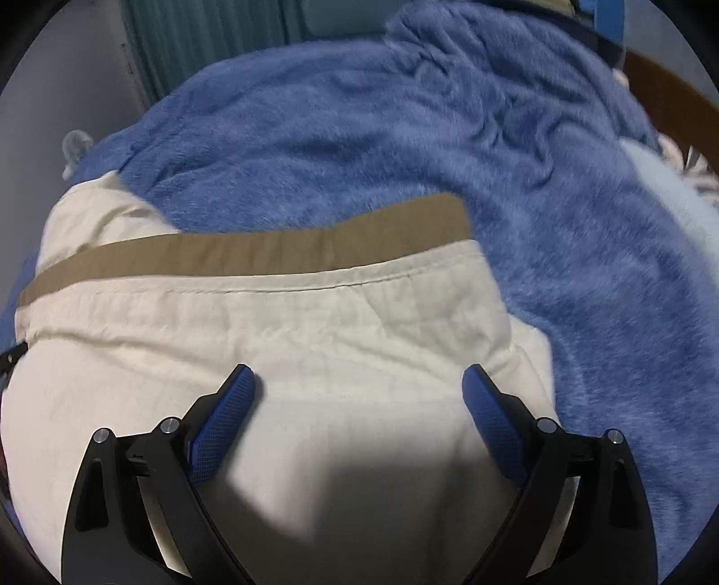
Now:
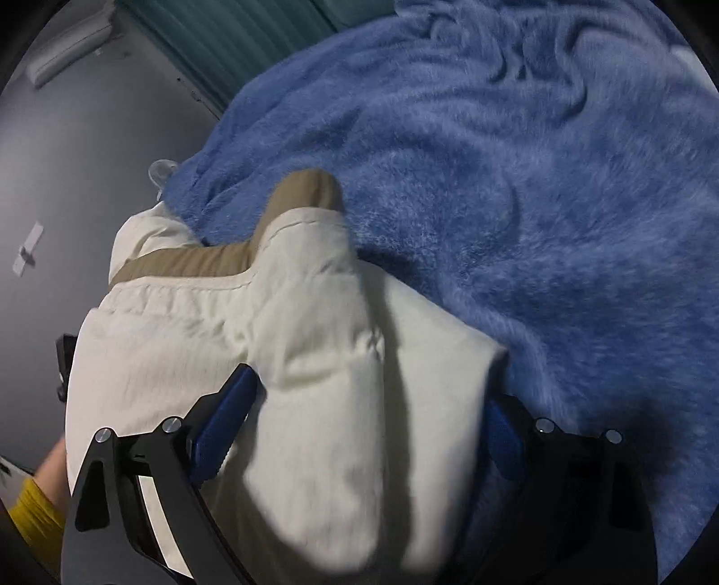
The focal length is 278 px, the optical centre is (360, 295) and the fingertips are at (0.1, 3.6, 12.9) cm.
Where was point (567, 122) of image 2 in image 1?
[537, 190]
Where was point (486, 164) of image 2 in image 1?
[507, 218]
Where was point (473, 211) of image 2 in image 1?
[506, 250]
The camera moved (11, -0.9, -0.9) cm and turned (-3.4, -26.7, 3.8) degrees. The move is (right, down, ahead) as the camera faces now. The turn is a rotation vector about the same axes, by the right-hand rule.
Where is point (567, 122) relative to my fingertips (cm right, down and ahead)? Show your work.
In image 1: (537, 190)
Lens distortion: noticeable, but triangulation still works here
Corrected for the turn = (537, 190) rotated by (3.4, 26.7, -3.8) degrees = (825, 68)
Parallax in x = 825 - 567 = 258 px
Pixels from centre = 825 - 360 = 465 px
Depth = (focal length * move right - pixels from centre * move ahead) / parallax = (278 * 11 - 465 * (-0.9)) / 258 = (3058 - (-418.5)) / 258 = 3476.5 / 258 = 13.5 cm
Right of the camera ≈ 15.8 cm
Down from the camera ≈ -13.3 cm
Offset = (right, down, depth) - fingertips = (15.8, -13.3, 13.5) - (0.1, 3.6, 12.9) = (15.7, -16.9, 0.6) cm
Between the fingers? no
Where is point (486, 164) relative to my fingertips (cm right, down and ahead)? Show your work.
In image 1: (507, 218)
Lens distortion: noticeable, but triangulation still works here
Corrected for the turn = (507, 218) rotated by (3.4, 26.7, -3.8) degrees = (748, 133)
Parallax in x = 748 - 486 = 262 px
Pixels from centre = 748 - 360 = 388 px
Depth = (focal length * move right - pixels from centre * move ahead) / parallax = (278 * 11 - 388 * (-0.9)) / 262 = (3058 - (-349.2)) / 262 = 3407.2 / 262 = 13.0 cm
Right of the camera ≈ 7.0 cm
Down from the camera ≈ -7.3 cm
Offset = (right, down, depth) - fingertips = (7.0, -7.3, 13.0) - (0.1, 3.6, 12.9) = (6.9, -10.9, 0.1) cm
Between the fingers? no
